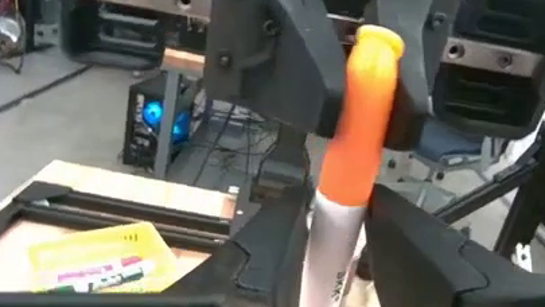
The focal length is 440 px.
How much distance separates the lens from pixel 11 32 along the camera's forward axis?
12.646 feet

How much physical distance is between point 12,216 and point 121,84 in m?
3.640

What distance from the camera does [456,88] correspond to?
178 mm

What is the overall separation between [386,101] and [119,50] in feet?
0.394

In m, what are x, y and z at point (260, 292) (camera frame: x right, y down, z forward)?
(-0.002, 0.018, 0.059)

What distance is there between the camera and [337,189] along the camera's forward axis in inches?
3.85

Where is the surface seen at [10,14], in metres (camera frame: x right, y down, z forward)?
(-2.314, -1.233, 3.897)

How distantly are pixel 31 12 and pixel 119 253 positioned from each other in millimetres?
4301

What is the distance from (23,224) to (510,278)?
27.54 inches

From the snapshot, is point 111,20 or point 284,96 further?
point 111,20

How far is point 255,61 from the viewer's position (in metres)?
0.142

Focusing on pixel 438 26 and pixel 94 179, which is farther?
pixel 94 179

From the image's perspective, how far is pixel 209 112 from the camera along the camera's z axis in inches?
124.68

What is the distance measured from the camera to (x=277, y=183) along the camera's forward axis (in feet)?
2.082

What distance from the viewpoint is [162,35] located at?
0.550ft

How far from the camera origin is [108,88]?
12.969 feet

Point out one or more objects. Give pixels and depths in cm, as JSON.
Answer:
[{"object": "wooden worktop", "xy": [113, 183], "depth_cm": 78.4}]

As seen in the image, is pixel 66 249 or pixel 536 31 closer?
pixel 536 31
